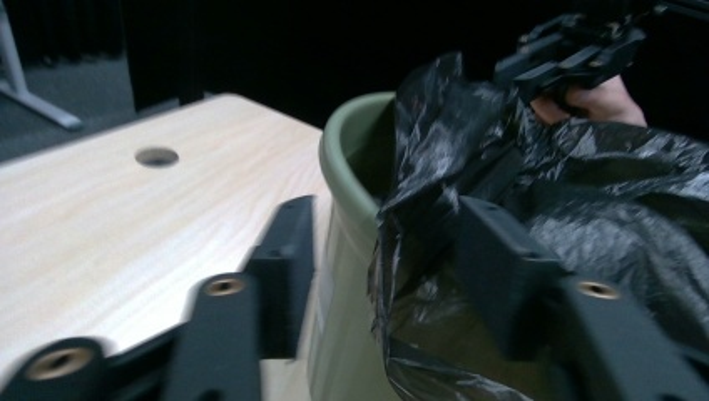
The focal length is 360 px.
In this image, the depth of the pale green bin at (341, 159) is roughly 162 mm.
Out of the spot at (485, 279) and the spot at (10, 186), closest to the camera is the spot at (485, 279).
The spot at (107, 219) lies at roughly 358 mm from the camera.
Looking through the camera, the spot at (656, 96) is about 1068 mm away.
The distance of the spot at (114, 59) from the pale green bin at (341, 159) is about 2733 mm.
